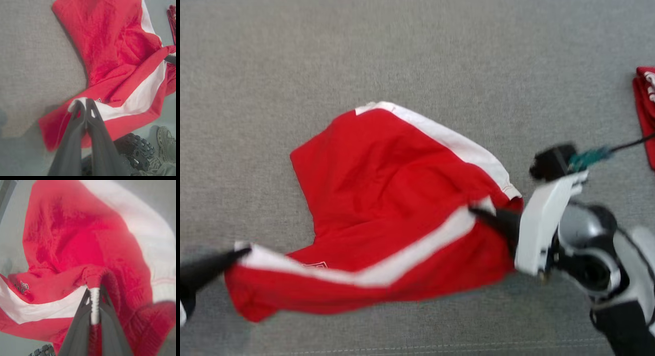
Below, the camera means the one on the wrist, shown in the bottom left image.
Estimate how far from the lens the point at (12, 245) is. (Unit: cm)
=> roughly 32.7 centimetres
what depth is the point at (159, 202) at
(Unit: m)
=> roughly 0.121 metres
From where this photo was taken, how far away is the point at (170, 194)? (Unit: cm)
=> roughly 11.6 centimetres
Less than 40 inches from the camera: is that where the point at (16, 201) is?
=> yes
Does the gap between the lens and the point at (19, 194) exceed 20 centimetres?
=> yes
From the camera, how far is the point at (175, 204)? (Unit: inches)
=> roughly 4.4 inches
